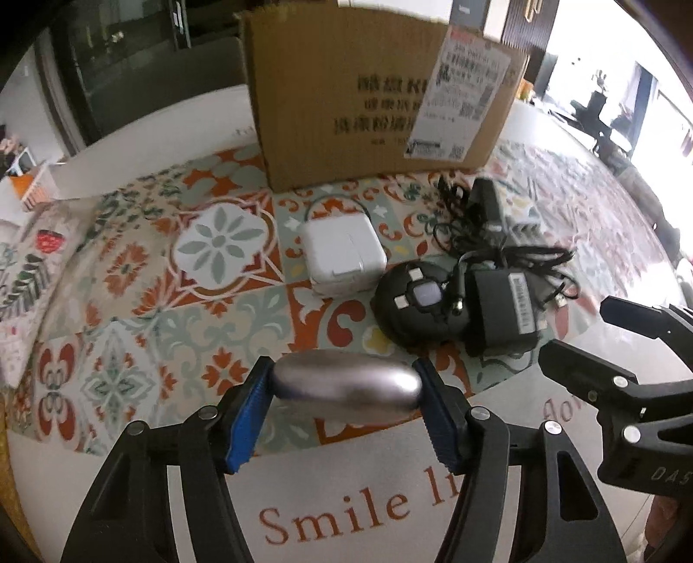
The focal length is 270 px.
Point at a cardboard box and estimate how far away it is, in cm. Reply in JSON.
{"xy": [338, 81], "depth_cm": 13.1}
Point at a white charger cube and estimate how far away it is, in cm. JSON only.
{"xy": [345, 255], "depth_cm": 14.8}
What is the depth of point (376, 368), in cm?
9.6
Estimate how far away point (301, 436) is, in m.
0.13
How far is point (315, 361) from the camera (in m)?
0.10
